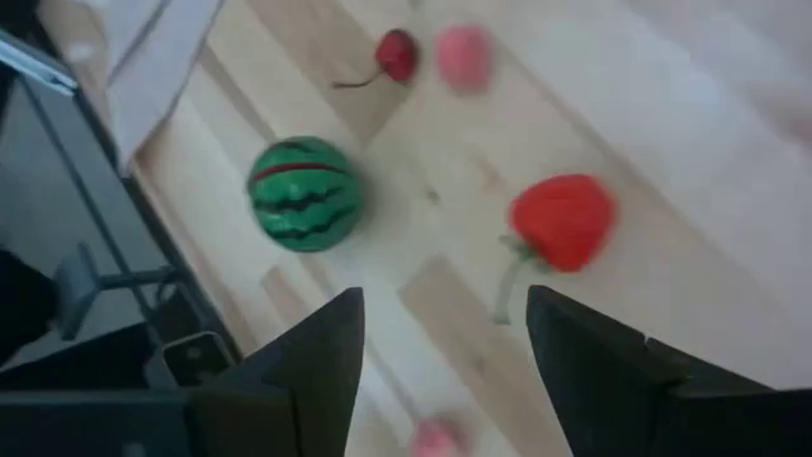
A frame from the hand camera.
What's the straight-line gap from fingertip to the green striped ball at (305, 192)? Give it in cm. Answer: 11.2 centimeters.
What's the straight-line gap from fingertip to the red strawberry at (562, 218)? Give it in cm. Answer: 7.5 centimeters.
